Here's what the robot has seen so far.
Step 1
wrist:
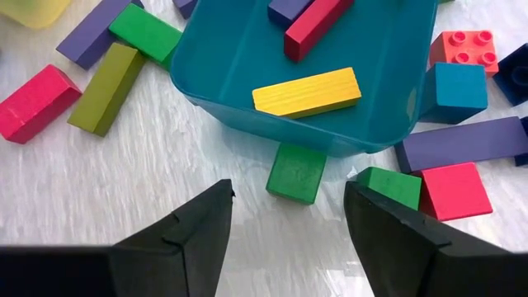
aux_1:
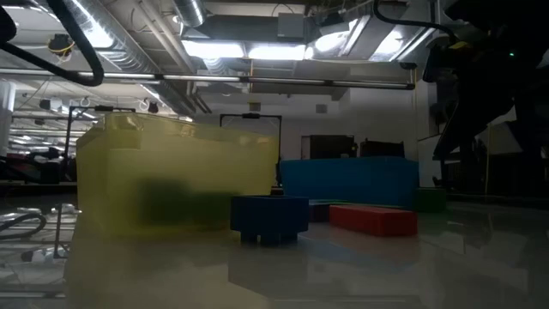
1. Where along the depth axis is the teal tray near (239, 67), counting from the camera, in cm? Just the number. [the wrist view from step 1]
21.3
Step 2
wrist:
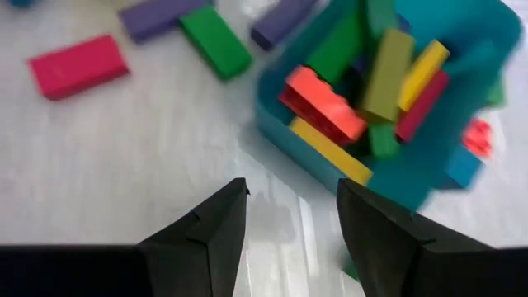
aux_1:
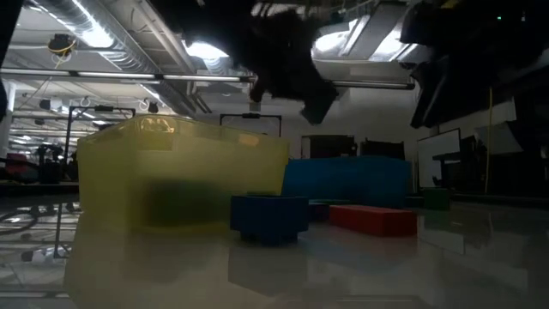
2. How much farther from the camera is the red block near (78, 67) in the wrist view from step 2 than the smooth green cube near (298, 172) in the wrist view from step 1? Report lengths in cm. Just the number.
2.7
